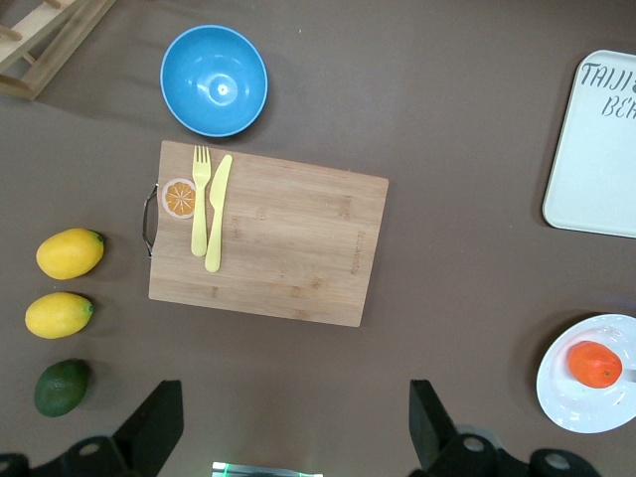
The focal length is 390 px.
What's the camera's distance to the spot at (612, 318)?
63.8 cm
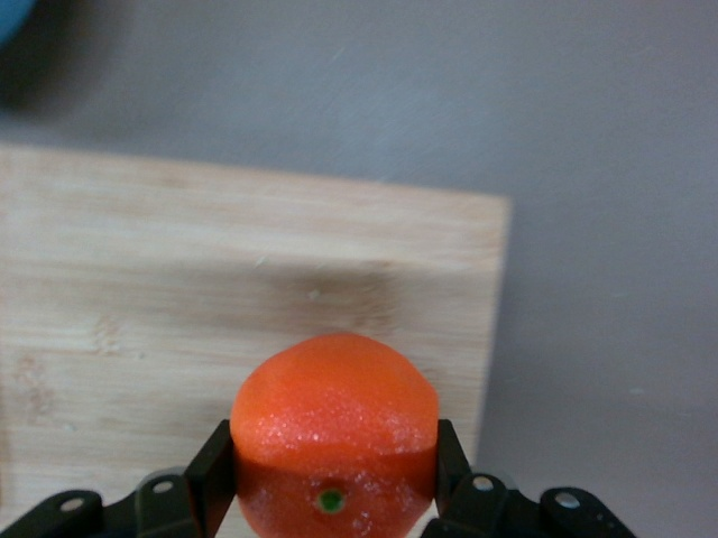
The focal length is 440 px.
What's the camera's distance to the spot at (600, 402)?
22.6 cm
